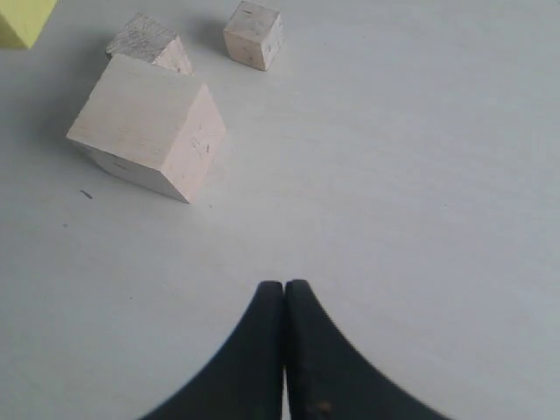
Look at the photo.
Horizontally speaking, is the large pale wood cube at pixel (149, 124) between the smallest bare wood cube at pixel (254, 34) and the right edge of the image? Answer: no
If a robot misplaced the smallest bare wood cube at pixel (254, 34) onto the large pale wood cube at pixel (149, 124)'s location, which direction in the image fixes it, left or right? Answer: right
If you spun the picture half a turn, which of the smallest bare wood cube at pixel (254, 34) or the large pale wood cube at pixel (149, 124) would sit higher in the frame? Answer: the large pale wood cube
